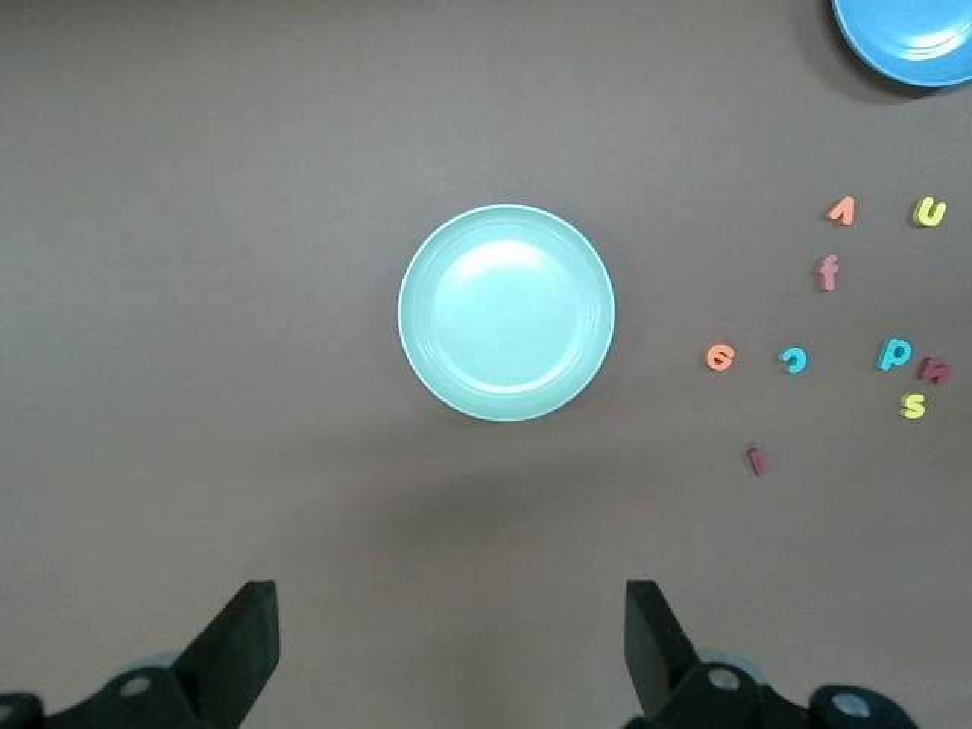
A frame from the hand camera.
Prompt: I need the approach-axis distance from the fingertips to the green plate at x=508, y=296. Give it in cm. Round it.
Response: 40

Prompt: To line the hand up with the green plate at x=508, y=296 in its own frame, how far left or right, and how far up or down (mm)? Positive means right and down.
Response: [26, -97]

